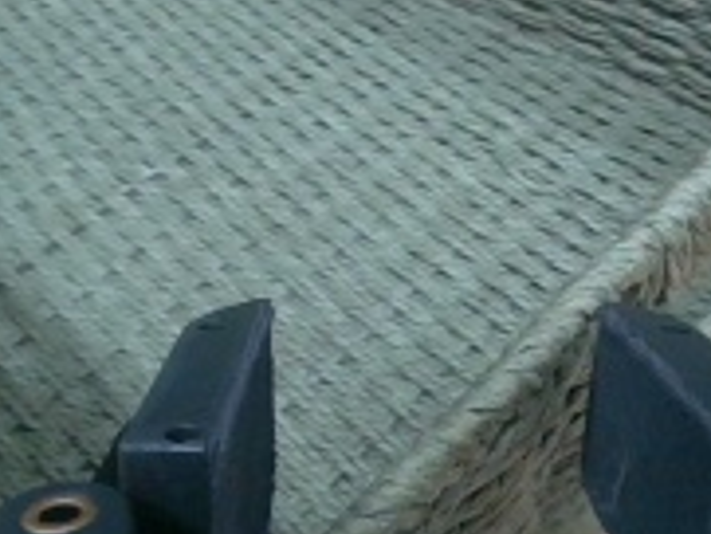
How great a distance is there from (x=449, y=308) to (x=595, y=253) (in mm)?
48

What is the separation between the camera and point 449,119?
12.01 inches

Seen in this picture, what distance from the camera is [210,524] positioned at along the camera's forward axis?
7.0cm

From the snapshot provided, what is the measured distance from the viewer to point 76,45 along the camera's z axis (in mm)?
350

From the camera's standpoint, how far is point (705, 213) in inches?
4.49

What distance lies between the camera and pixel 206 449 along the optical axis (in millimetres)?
70

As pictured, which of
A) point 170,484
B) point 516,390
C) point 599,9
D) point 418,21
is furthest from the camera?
point 418,21

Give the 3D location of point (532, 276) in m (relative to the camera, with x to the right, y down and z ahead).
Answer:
(0.052, 0.003, 0.255)

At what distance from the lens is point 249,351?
9.0cm

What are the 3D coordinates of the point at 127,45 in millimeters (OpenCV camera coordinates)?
(-91, -88, 348)

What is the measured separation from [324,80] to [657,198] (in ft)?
0.42

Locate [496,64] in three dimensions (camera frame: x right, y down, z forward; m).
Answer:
(0.052, -0.075, 0.325)

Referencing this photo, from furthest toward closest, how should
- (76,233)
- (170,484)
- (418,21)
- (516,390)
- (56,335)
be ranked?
(418,21) > (76,233) > (56,335) > (516,390) > (170,484)

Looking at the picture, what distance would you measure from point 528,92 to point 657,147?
0.05 meters

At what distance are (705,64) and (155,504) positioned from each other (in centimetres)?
27.6

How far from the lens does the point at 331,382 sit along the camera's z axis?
23.3 centimetres

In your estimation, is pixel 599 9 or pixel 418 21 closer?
pixel 599 9

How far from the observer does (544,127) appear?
300mm

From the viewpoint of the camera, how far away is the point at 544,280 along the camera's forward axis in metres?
0.25

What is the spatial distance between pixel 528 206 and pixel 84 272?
142 mm

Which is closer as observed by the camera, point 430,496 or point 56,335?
point 430,496

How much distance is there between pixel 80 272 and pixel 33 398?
0.155 feet

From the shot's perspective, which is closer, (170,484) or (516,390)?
(170,484)
